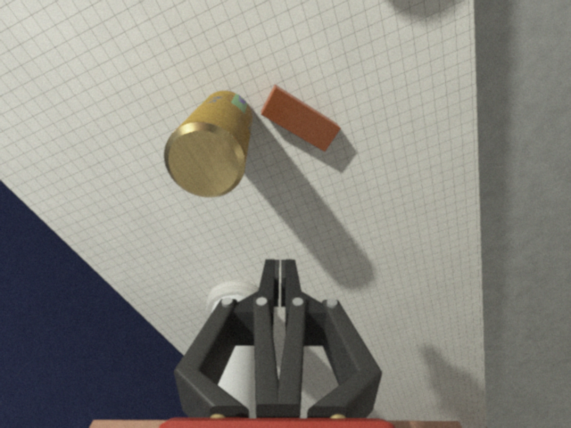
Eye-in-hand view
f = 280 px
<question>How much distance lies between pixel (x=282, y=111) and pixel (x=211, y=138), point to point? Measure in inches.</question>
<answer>4.8</answer>
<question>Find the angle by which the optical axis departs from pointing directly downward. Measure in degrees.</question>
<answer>32</answer>
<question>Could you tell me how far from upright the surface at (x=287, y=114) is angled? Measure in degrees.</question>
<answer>90</answer>
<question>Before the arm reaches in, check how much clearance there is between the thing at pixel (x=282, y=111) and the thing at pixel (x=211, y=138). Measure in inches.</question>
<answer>0.4</answer>
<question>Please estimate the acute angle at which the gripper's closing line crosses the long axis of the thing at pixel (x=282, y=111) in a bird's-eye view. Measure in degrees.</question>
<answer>30</answer>
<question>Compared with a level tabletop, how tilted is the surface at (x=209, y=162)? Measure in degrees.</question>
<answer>0</answer>
